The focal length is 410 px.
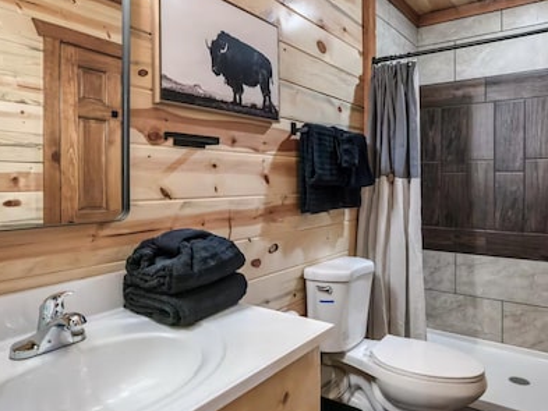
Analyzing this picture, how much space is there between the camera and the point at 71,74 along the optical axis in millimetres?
1038

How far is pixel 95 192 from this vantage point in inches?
42.6

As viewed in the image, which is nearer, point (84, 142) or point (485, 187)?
point (84, 142)

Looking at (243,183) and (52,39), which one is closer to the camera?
(52,39)

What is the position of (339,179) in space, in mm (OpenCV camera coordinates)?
(299, -122, 1863)

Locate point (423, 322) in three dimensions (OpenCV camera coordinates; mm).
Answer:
(749, 584, 2063)

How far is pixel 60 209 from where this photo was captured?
1032 millimetres

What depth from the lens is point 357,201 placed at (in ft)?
6.73

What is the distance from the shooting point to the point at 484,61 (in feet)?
8.73

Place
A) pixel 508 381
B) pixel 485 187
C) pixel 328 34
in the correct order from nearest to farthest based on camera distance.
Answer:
pixel 328 34 < pixel 508 381 < pixel 485 187

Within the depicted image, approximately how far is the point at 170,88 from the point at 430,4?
967 millimetres

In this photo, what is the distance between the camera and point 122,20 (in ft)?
3.66

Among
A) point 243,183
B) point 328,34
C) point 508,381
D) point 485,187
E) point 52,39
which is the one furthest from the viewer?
point 485,187

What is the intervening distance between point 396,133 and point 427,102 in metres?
0.98

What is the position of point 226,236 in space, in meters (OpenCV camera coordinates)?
(-0.16, 0.10, 1.44)

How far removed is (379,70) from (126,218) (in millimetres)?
1582

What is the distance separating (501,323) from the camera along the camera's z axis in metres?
2.67

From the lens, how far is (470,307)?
2778mm

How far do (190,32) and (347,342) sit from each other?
1.39 meters

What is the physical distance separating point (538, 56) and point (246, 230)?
2.22 meters

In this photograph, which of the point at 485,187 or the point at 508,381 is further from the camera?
the point at 485,187

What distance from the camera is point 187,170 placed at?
1308mm

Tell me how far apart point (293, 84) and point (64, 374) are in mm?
1318
